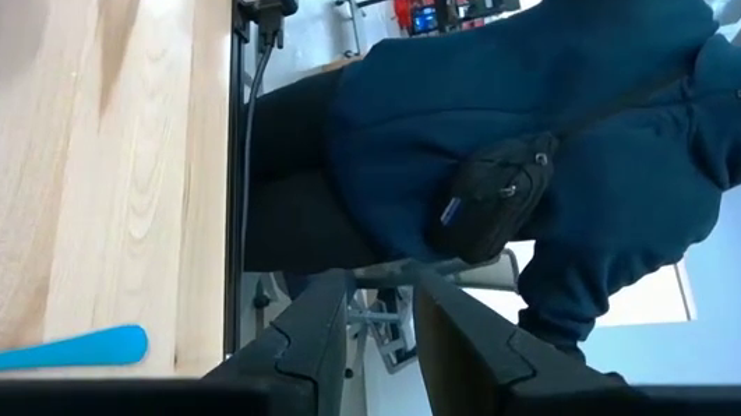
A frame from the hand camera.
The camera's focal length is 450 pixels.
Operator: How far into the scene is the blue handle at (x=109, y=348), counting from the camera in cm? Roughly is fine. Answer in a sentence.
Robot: I'd say 23 cm.
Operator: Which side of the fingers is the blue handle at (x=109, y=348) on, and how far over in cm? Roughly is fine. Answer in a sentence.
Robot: It comes to 13 cm to the left.
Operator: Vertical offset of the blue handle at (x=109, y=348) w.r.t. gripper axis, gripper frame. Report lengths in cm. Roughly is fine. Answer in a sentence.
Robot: Offset is 9 cm down.
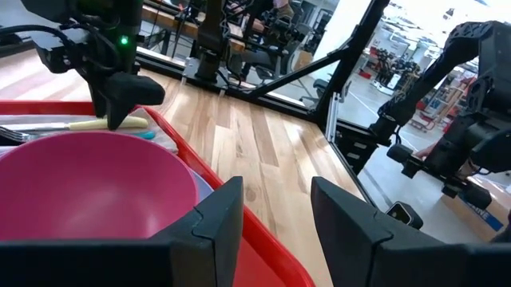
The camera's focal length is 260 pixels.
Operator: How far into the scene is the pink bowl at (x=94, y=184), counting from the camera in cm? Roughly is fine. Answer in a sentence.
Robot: I'd say 27 cm.
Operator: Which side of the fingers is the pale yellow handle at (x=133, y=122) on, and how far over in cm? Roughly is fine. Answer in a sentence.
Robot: It comes to 21 cm to the left.
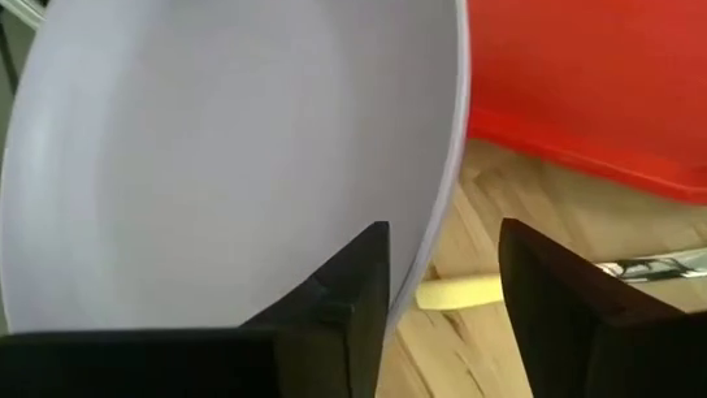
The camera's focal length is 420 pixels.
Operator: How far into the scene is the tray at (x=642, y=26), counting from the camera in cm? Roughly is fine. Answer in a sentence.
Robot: I'd say 25 cm.
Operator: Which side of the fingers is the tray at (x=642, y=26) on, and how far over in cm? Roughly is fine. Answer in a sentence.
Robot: It comes to 13 cm to the right.
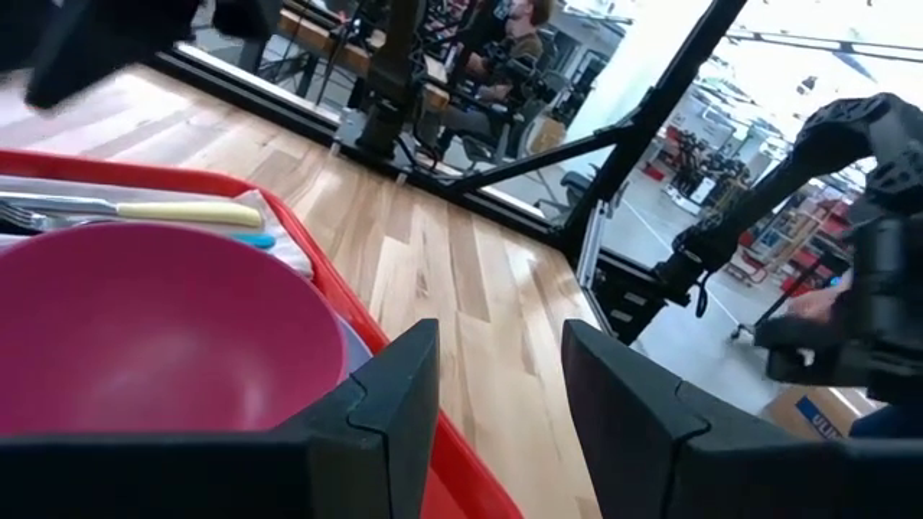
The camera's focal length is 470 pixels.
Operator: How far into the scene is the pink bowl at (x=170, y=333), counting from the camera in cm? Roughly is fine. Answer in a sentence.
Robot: I'd say 27 cm.
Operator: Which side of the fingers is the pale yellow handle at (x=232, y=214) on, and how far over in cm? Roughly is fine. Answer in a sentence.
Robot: It comes to 20 cm to the left.
